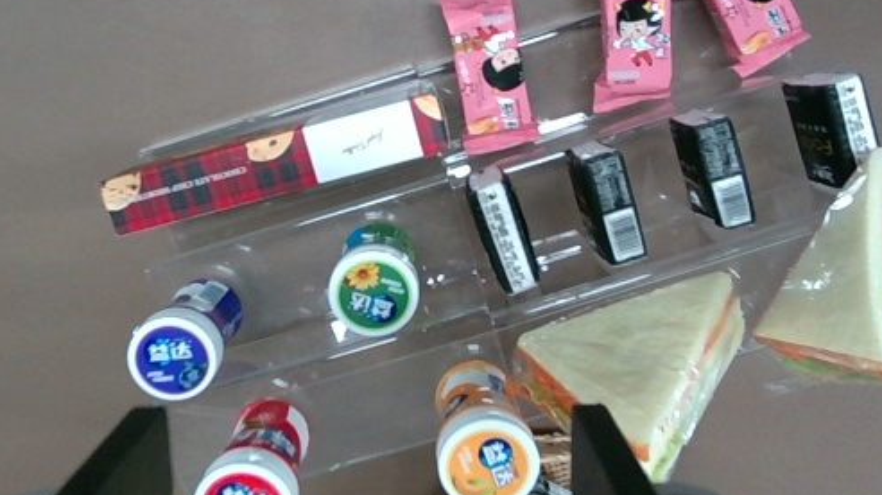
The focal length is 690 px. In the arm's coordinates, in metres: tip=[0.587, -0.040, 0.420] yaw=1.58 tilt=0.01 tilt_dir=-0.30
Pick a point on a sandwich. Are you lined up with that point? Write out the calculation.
Sandwich: at (861, 307)
Where the gripper would land: (411, 174)
Offset right in the image ~ 0.240 m
Offset up in the image ~ -0.050 m
Image right, in the arm's axes = (cos(yaw), sin(yaw)) = (cos(1.58), sin(1.58)) = (-0.009, 1.000)
Image up, in the arm's axes = (-sin(yaw), cos(yaw)) = (-1.000, -0.009)
Move = offset right * image right + offset up * image up = 0.240 * (-0.009, 1.000) + (-0.050) * (-1.000, -0.009) = (0.048, 0.240) m
New position = tip + move = (0.587, -0.040) + (0.048, 0.240) = (0.635, 0.200) m
Length of the move = sqrt(0.048**2 + 0.240**2) = 0.245 m
Lined up (within 0.02 m)? 0.245 >= 0.02, so no
